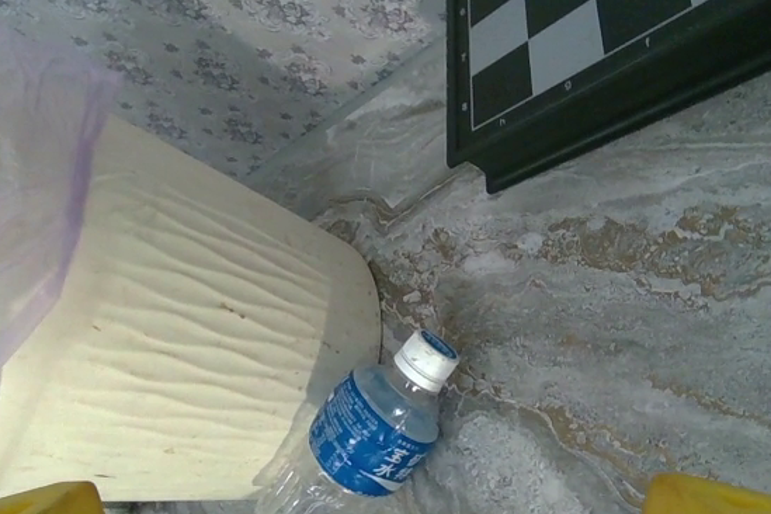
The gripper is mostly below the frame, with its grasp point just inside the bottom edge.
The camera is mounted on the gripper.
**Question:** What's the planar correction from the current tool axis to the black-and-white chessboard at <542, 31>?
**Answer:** right: 9.7 cm; up: 7.7 cm

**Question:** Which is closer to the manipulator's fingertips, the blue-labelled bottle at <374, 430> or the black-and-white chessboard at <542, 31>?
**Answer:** blue-labelled bottle

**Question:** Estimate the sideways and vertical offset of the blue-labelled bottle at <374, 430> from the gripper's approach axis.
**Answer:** right: 0.3 cm; down: 11.4 cm

